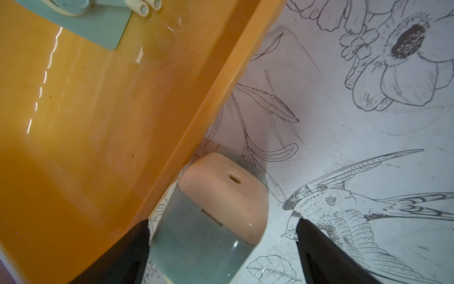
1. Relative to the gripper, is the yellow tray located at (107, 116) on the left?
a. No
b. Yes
b
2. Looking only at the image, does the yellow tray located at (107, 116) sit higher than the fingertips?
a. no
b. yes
b
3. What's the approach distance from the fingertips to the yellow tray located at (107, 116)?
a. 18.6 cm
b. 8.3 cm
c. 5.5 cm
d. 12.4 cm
d
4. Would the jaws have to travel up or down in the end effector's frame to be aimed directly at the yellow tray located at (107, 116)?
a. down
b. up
b
